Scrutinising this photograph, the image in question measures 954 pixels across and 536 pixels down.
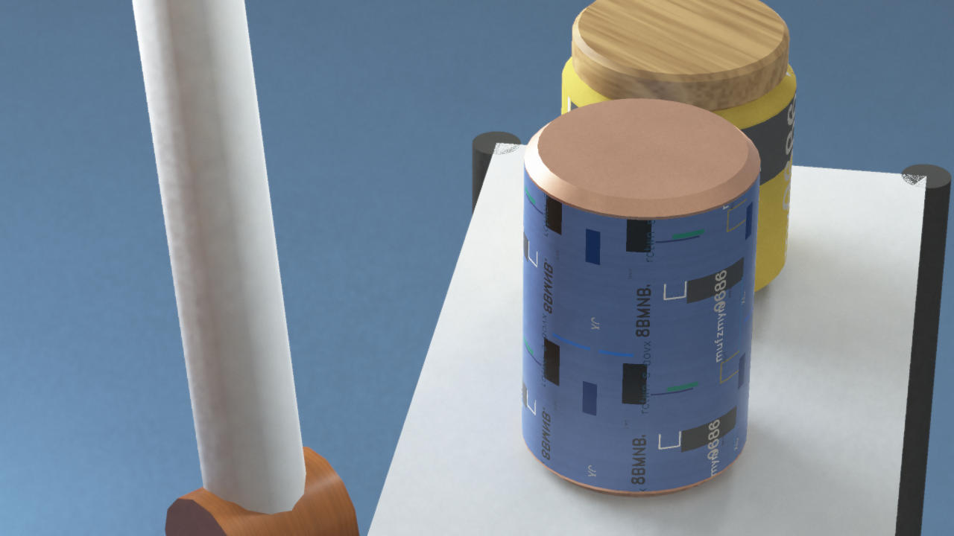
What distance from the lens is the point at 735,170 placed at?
1000 millimetres

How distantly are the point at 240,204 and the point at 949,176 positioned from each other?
33.8cm

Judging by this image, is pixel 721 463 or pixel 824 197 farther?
pixel 824 197

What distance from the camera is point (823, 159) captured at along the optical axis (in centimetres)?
214.3

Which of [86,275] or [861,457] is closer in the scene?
[861,457]

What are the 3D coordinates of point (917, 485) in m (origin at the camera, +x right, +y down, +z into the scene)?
(0.175, 0.086, 1.286)

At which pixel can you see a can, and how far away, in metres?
[638, 295], 0.997 metres

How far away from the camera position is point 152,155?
2.148 metres

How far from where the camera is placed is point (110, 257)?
2033 millimetres

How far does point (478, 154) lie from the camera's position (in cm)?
124.2

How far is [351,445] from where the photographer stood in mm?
1851

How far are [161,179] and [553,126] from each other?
1.391 feet

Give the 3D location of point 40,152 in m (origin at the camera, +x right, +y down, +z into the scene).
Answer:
(-0.290, -0.076, 2.151)

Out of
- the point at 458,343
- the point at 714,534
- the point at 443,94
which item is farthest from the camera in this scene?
the point at 443,94

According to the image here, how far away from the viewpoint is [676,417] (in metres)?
1.022

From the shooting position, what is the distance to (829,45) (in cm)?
228.7

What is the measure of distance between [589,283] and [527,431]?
0.246 feet

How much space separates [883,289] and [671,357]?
0.545ft
